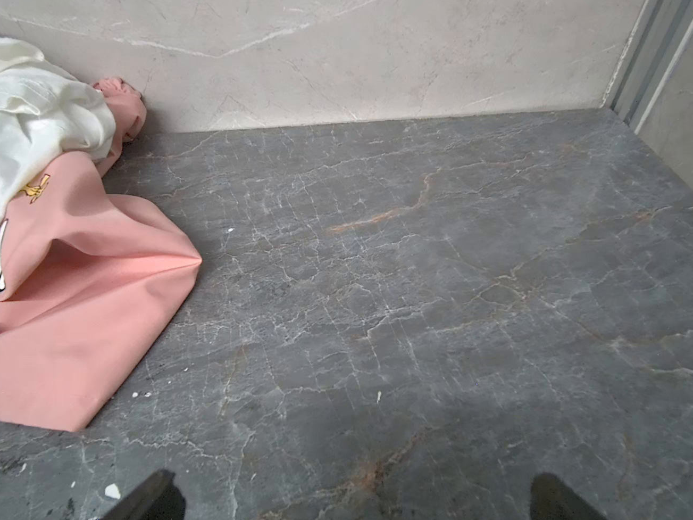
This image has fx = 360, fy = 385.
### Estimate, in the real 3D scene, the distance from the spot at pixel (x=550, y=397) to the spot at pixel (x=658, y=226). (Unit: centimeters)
approx. 17.1 cm

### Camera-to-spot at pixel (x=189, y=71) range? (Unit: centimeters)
approx. 39.8 cm

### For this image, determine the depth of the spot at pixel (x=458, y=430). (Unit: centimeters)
approx. 17.3 cm

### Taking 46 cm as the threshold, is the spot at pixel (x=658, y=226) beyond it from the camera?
nope

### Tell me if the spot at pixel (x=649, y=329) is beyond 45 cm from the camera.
nope

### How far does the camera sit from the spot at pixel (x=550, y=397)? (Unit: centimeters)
approx. 18.0 cm

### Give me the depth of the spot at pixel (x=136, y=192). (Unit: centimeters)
approx. 33.1 cm

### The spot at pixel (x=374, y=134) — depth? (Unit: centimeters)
approx. 37.2 cm

